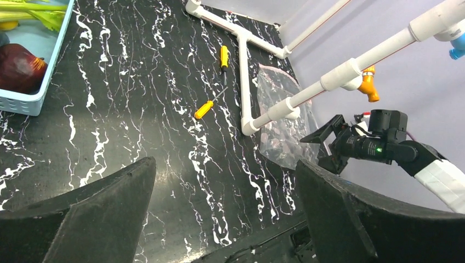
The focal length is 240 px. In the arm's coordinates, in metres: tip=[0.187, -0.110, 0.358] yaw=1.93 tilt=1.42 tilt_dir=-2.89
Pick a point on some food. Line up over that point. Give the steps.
Food: at (23, 68)
Where the gripper would land: (113, 225)
Offset right in the image ≈ -0.187 m
Offset up in the image ≈ 0.202 m
Image right, in the arm's axes = (cos(yaw), sin(yaw)) = (cos(1.93), sin(1.93)) = (-0.352, 0.936)
Image up, in the arm's axes = (-sin(yaw), cos(yaw)) = (-0.936, -0.352)
Move = offset right * image right + offset up * image up = -0.187 * (-0.352, 0.936) + 0.202 * (-0.936, -0.352) = (-0.123, -0.246) m
Target = tip + move = (0.187, -0.110) + (-0.123, -0.246) = (0.064, -0.356) m
Length of the move = sqrt((-0.123)^2 + (-0.246)^2) = 0.275 m
Lined up before the move (within 0.02 m)? 0.275 >= 0.02, so no
